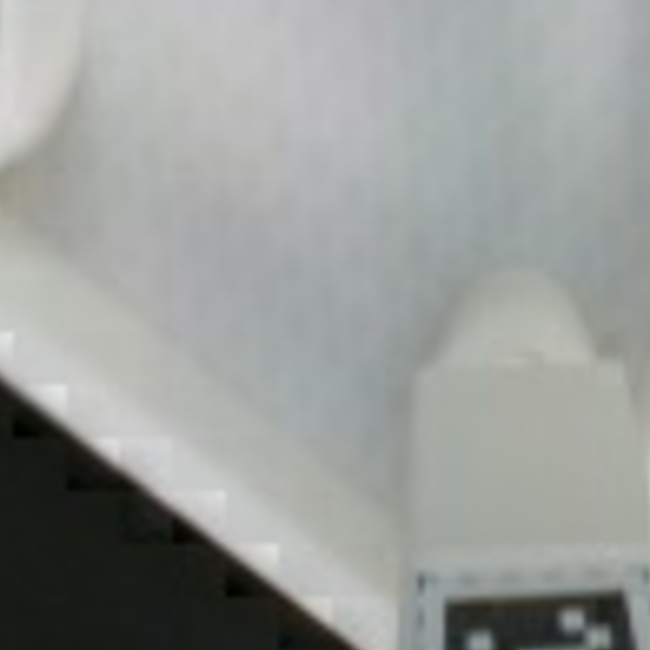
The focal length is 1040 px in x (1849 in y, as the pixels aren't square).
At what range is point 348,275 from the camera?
19.6 cm

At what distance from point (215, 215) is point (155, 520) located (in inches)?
1.41

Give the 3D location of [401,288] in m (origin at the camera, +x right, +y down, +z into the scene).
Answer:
(0.014, -0.004, 0.195)

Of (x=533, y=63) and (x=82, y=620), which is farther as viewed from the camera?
(x=82, y=620)

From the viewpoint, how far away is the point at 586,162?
7.33 inches

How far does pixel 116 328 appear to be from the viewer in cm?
19.9

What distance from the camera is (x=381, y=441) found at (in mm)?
199

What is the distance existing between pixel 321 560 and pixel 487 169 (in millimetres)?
50

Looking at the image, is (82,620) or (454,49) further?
(82,620)

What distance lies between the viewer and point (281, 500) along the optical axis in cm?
18.7

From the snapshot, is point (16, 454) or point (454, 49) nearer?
point (454, 49)

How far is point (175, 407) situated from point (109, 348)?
0.013 metres

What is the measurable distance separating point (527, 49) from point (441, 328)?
1.29 inches

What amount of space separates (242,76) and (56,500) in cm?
5.9

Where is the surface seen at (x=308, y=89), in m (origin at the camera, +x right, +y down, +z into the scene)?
(-0.003, -0.024, 0.194)

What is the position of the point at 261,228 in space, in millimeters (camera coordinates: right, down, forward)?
(-11, -10, 198)

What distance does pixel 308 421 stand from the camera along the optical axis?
0.658 ft

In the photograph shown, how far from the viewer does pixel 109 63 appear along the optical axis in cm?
19.9

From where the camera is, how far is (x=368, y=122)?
19.3cm

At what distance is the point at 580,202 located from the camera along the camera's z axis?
0.187 metres
